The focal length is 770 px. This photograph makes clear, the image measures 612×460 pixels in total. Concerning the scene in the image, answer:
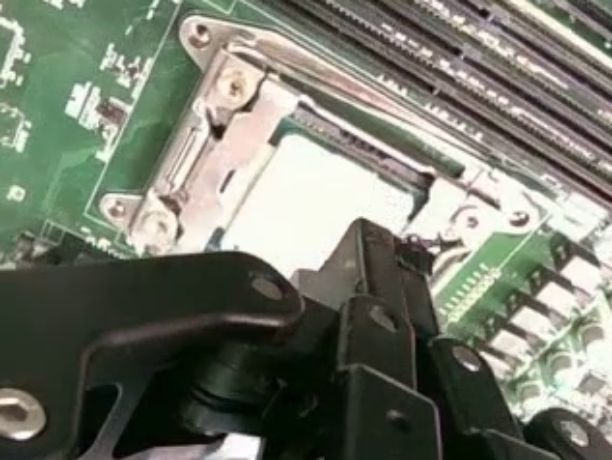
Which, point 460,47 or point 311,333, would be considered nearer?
point 311,333

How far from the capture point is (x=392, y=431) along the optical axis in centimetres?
8.8

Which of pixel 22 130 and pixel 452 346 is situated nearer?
pixel 452 346

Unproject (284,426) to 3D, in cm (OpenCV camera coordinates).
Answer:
(-0.3, 2.8, 10.9)

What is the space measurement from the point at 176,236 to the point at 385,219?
57 millimetres

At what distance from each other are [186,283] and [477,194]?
0.115 m

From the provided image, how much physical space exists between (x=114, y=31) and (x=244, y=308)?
108 millimetres

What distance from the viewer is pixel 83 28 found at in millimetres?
188

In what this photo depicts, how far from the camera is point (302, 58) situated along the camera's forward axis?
0.609 feet

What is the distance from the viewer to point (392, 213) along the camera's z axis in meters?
0.201

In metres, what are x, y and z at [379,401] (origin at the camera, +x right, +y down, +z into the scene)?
(0.009, 0.021, 0.093)

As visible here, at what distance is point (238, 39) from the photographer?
183mm

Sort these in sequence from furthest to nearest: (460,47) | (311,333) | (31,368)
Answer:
1. (460,47)
2. (311,333)
3. (31,368)

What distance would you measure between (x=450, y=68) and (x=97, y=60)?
0.086m

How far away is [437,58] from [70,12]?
0.087 metres

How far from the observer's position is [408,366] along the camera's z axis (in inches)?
4.40

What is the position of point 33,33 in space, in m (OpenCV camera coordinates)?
(-0.066, -0.047, 0.190)

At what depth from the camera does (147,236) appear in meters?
0.213

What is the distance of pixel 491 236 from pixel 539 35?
0.186 ft

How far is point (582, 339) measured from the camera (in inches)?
8.82

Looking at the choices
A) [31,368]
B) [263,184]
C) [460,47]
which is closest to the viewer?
[31,368]

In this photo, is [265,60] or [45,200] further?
[45,200]

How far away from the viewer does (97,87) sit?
0.645 ft
